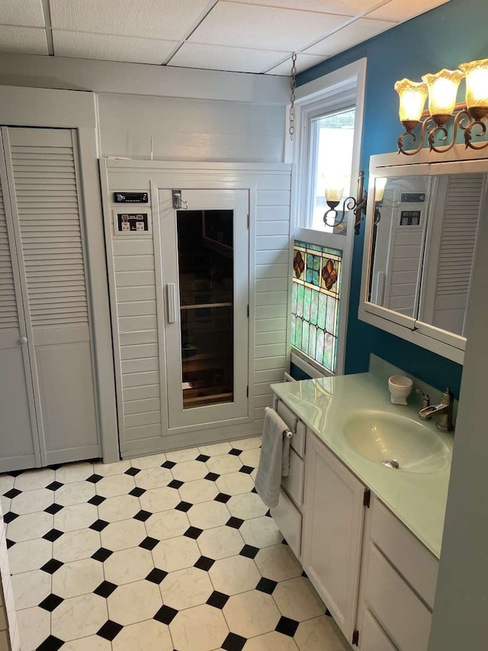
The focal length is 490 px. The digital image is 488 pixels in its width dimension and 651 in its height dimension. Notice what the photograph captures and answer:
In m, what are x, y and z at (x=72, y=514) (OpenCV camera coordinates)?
(-0.99, 1.08, 2.84)

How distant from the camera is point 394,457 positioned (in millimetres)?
2084

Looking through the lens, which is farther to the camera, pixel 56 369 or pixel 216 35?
pixel 56 369

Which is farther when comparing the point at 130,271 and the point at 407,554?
the point at 130,271

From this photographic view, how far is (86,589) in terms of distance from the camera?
7.63 ft

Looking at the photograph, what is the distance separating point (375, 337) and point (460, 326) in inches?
27.7

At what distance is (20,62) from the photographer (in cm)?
272

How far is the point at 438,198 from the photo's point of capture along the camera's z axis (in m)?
1.95

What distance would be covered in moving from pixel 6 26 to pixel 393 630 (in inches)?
112

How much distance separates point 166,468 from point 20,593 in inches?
45.5

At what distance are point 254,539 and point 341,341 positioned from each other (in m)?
1.19

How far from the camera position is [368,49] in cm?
242

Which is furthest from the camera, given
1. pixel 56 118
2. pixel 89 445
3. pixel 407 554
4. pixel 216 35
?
pixel 89 445

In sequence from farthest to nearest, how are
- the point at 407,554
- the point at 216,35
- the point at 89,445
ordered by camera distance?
the point at 89,445 → the point at 216,35 → the point at 407,554

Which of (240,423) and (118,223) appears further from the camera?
(240,423)

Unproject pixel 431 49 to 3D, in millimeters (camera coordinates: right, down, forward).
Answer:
(766, -1122, 2014)

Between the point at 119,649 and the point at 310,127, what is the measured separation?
10.2 ft

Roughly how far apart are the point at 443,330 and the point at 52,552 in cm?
220

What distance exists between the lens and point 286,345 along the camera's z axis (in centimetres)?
362

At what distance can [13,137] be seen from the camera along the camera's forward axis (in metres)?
2.74

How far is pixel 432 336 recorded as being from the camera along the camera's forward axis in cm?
200

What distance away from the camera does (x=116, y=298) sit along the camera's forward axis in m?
3.10

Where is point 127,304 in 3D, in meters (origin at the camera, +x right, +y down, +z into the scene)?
(-0.74, -0.14, 3.14)
